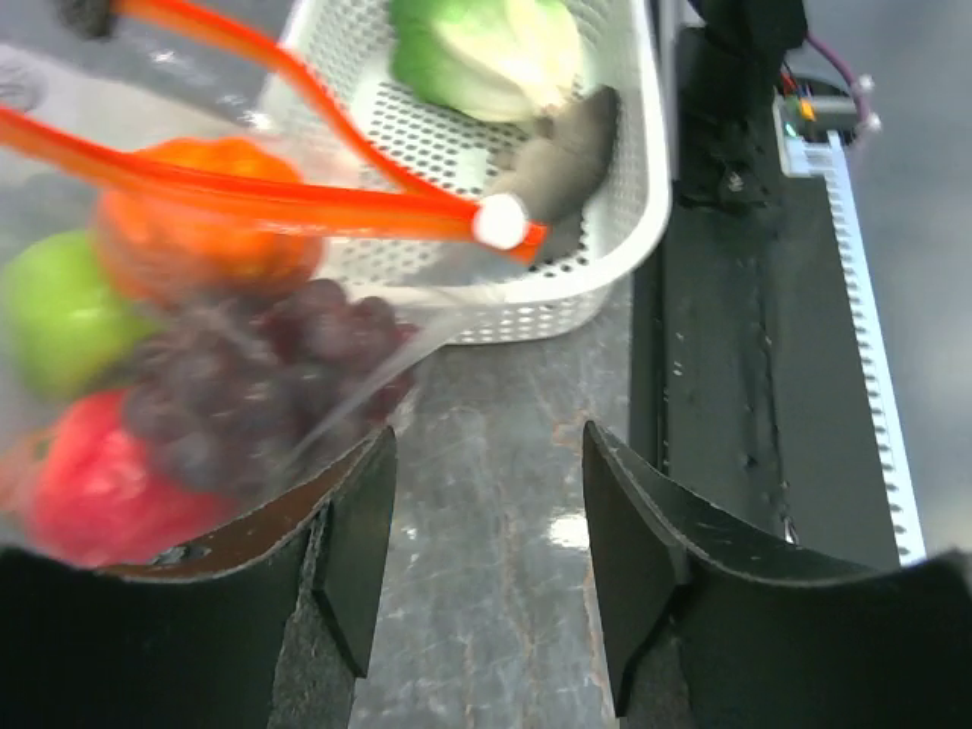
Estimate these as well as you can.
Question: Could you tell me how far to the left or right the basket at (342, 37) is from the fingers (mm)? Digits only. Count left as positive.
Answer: 117

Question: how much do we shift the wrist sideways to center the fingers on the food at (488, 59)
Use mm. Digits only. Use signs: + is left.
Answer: 2

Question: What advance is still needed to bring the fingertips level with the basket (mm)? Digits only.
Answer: 414

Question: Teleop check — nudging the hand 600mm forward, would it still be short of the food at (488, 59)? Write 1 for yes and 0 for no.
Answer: 0

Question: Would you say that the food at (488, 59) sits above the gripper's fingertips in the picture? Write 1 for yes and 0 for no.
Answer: 1

